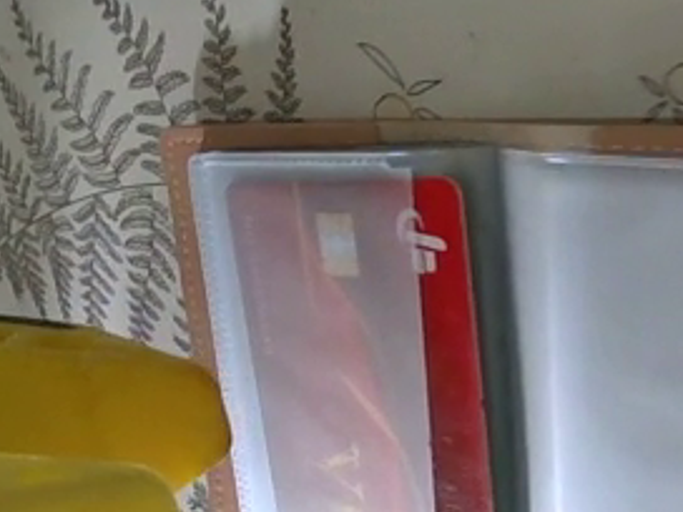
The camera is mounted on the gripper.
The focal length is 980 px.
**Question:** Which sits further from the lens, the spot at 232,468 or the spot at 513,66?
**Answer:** spot at 232,468

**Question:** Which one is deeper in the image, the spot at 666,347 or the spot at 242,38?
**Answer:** spot at 242,38

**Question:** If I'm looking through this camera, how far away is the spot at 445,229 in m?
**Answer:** 0.151

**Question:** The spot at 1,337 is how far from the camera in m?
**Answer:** 0.162

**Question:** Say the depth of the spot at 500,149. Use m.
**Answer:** 0.149

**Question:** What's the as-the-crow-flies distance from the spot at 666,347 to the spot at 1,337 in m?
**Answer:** 0.105

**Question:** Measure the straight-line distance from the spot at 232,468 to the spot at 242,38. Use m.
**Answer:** 0.089

